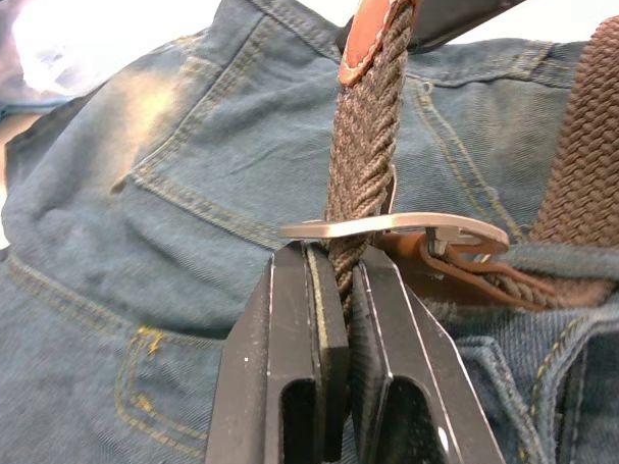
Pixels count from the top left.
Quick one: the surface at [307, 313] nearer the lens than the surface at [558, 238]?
Yep
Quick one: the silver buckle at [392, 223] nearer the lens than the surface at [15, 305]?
Yep
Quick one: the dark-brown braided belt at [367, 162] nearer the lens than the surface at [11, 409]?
Yep
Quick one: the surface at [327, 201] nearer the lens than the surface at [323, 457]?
Nope
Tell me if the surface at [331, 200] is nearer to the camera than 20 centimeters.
Yep
